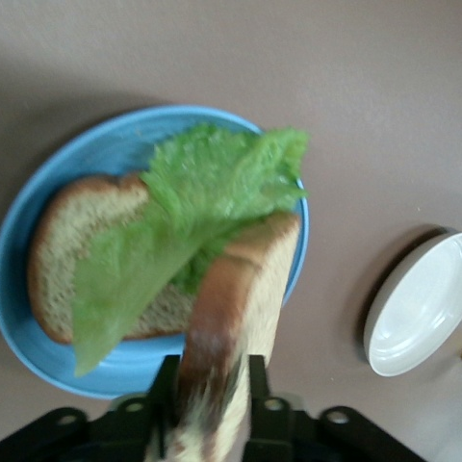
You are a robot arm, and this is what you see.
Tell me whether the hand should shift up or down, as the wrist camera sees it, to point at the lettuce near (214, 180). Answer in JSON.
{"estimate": "up"}
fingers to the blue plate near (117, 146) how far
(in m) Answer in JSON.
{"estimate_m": 0.127}
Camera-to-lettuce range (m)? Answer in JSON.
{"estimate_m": 0.213}
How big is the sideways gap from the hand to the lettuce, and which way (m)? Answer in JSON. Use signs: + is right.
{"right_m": -0.003}
